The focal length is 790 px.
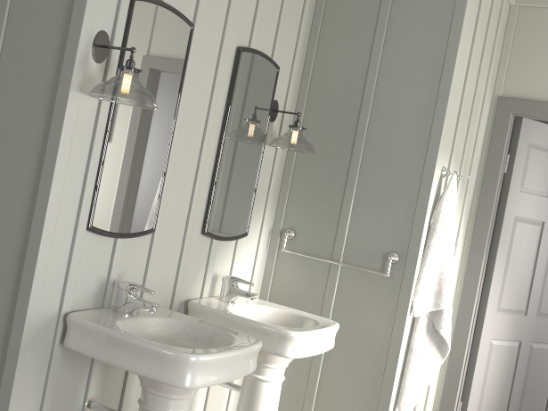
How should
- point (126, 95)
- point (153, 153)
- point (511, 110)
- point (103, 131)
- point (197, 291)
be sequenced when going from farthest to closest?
point (511, 110) > point (197, 291) > point (153, 153) > point (103, 131) > point (126, 95)

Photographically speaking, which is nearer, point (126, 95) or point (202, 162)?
point (126, 95)

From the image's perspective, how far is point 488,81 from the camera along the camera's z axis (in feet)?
14.6

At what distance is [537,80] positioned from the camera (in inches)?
181

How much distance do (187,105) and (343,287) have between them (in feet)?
4.33

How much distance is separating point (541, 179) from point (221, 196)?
88.2 inches

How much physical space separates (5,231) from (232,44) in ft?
4.34

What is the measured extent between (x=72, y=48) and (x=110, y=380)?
1293 mm

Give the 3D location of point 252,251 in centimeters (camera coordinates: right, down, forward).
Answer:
(-11, 23, 393)

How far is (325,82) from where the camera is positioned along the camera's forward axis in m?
4.02

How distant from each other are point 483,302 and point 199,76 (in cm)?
241

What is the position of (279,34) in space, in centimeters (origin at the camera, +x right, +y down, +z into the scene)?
(3, -81, 372)

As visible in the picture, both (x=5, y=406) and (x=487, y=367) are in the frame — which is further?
(x=487, y=367)

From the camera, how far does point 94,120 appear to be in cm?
263

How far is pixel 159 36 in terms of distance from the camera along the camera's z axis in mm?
2841

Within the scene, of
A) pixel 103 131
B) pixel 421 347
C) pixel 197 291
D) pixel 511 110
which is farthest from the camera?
pixel 511 110

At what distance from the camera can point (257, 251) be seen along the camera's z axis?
397 centimetres

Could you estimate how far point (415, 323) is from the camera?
3.92 m

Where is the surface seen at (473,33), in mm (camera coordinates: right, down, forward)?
(993, -861, 3996)

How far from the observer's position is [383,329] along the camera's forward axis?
12.6 feet

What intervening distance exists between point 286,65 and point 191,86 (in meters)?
0.87

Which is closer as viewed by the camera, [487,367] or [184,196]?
[184,196]

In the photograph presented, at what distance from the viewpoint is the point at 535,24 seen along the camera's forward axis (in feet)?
15.1
